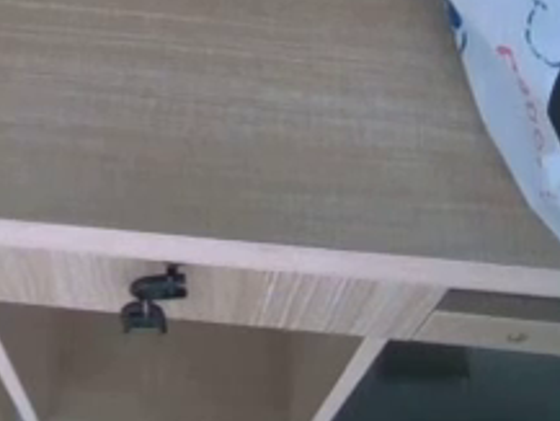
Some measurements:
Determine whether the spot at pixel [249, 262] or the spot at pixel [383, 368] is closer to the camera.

the spot at pixel [249, 262]

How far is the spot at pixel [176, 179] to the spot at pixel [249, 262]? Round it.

about 0.05 m

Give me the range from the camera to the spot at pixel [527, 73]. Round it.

about 0.37 m

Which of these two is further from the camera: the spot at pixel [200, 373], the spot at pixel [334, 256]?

the spot at pixel [200, 373]

